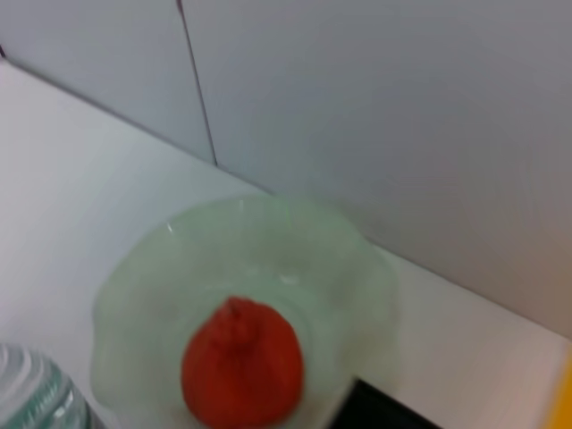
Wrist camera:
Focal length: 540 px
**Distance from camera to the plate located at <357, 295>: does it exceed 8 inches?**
yes

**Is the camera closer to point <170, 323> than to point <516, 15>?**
no

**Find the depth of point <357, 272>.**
16.9 inches

